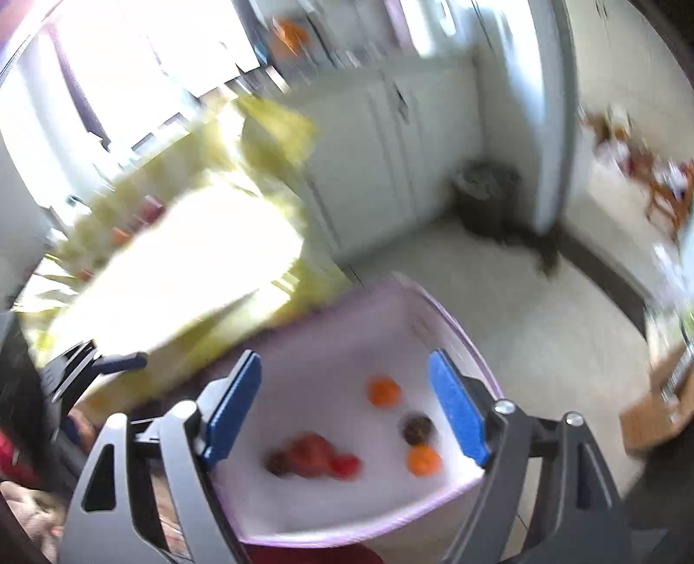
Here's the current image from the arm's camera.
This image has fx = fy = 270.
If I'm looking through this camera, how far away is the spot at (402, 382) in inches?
13.9in
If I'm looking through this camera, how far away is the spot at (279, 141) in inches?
13.4in
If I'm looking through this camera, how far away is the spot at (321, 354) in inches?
14.0in
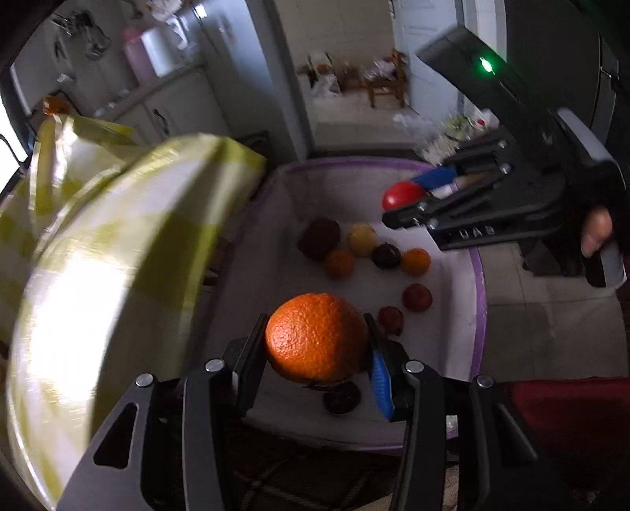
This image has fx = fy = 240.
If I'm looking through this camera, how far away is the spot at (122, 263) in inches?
4.5in
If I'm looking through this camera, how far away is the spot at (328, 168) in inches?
13.0in
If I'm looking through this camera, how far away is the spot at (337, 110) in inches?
68.6in
